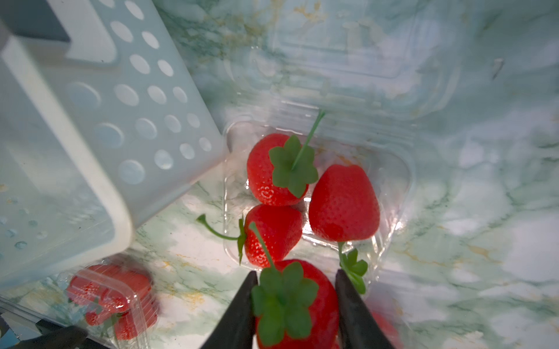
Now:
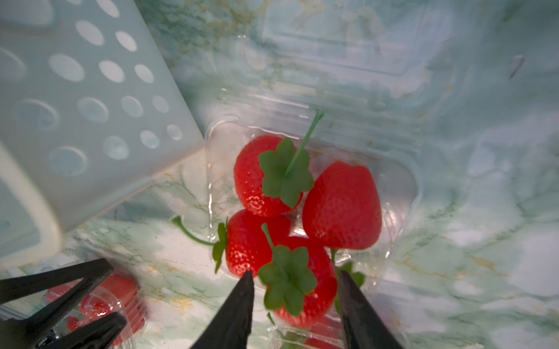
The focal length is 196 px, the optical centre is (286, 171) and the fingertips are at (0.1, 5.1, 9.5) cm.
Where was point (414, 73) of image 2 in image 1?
[406, 76]
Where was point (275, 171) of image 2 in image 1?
[283, 164]
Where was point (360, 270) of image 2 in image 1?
[363, 259]
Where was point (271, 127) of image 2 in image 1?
[280, 125]
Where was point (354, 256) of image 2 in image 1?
[357, 247]
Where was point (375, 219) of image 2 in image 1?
[373, 212]
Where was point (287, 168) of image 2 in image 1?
[294, 162]
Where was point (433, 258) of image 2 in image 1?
[431, 247]
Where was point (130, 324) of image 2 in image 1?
[144, 318]
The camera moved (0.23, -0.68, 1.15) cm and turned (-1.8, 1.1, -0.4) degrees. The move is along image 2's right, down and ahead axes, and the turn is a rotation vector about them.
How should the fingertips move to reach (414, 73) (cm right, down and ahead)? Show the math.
Same point in image 1: (406, 76)
Lens distortion: small, but non-square pixels can throw off triangulation
Estimated depth ≈ 9.2 cm
Right of the camera ≈ 5.9 cm
Down from the camera ≈ -4.3 cm
Offset = (right, down, depth) - fingertips = (5.9, -4.3, 9.2) - (0.1, 5.1, 9.5) = (5.8, -9.4, -0.3) cm
Between the fingers? no
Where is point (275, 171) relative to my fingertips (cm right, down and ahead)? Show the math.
Same point in image 1: (283, 164)
Lens distortion: small
Without the rotation = (283, 164) rotated by (1.8, -1.1, 0.4) degrees = (279, 158)
Disparity in y = 158 - 171 = -13 px
Pixels from centre = 158 - 171 = -13 px
Depth = (focal length * move down - pixels from centre * move ahead) / disparity = (196 * (-0.68) - (-13) * 1.15) / (-13) = (-133.28 - (-14.95)) / (-13) = -118.33 / (-13) = 9.1 cm
Right of the camera = (x - centre x) * depth / focal length = (275 - 286) * 9.1 / 196 = -0.5 cm
Down from the camera = (y - centre y) * depth / focal length = (171 - 171) * 9.1 / 196 = 0.0 cm
Offset = (right, down, depth) - fingertips = (-0.5, 0.0, 9.1) - (0.1, 5.1, 9.5) = (-0.6, -5.1, -0.4) cm
Between the fingers? no
